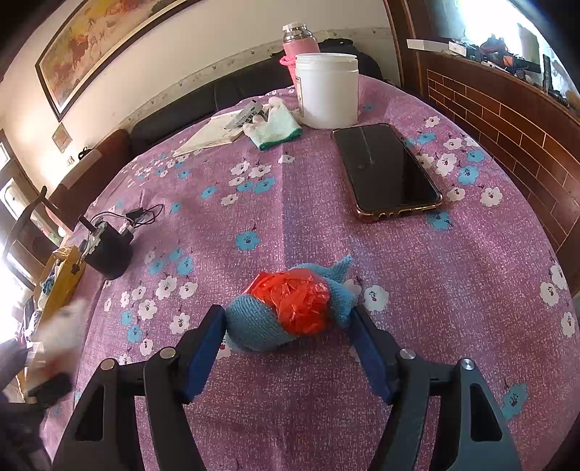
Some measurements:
Which sits closer to the camera, the spot at (262, 313) or the spot at (150, 160), in this frame? Tell me briefly.
=> Should be the spot at (262, 313).
I want the depth gap: how far behind the spot at (316, 142) is the spot at (220, 108)? Give it in cm. Tell me briefly.
=> About 95.4 centimeters further away.
Along the camera's depth axis, how much farther is the spot at (408, 162) than the spot at (281, 388)? Give it in cm. Tell me briefly.
=> It's 7.1 centimeters farther away.
What depth does the camera see the spot at (339, 301) at? Give it in cm. Tell me briefly.
=> Its depth is about 10.6 centimeters.
What's the spatial distance between the spot at (408, 162) and the spot at (316, 142)? Give it in cm. Tell me briefly.
=> About 12.0 centimeters, straight-line.
